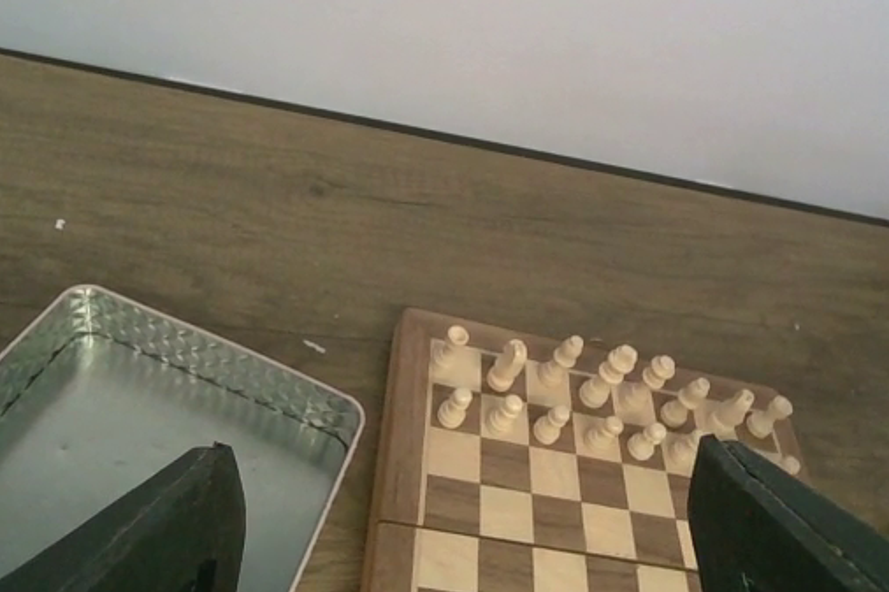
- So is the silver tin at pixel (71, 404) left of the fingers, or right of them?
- Left
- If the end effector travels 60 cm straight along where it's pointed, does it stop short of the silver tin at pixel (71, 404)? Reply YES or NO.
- NO
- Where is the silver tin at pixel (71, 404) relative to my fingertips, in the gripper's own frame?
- Left by 21.2 cm; down by 16.5 cm; forward by 22.2 cm
